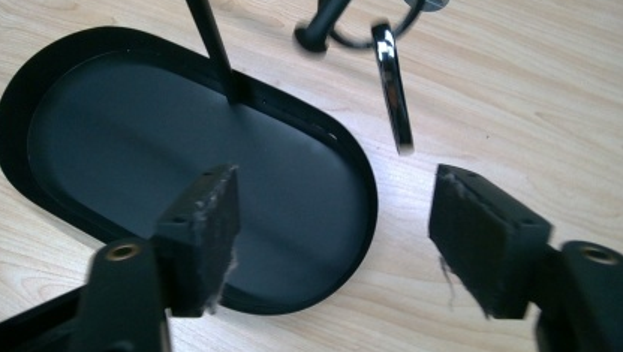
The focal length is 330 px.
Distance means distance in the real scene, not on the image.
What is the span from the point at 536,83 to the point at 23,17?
1.553 ft

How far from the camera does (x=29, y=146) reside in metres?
0.259

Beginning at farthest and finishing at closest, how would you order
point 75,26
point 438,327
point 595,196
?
point 75,26
point 595,196
point 438,327

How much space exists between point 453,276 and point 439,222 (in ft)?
0.565

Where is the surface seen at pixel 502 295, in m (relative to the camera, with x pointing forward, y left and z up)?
(0.073, -0.043, -0.027)

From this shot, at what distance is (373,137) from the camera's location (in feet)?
0.896

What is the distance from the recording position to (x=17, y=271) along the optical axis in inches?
9.29

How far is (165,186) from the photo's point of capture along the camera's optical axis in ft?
0.832

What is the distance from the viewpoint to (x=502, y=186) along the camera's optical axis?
0.265m

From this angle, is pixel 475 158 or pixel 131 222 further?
pixel 475 158

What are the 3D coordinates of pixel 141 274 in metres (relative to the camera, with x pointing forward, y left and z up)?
(0.060, 0.032, -0.019)

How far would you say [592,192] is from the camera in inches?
10.49

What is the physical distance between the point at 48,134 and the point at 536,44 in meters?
0.437

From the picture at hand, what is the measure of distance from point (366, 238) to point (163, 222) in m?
0.194

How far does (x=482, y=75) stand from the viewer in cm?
29.3

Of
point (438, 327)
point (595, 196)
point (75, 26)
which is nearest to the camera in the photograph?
point (438, 327)

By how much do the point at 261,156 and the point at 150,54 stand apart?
5.27 inches

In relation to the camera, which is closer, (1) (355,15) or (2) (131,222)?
(2) (131,222)

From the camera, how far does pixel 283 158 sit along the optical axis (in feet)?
0.860

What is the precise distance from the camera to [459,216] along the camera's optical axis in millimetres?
88

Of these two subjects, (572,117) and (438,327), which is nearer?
(438,327)

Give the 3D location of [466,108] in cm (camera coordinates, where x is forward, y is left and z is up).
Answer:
(28.3, -13.5, 5.9)

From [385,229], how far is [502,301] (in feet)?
0.591
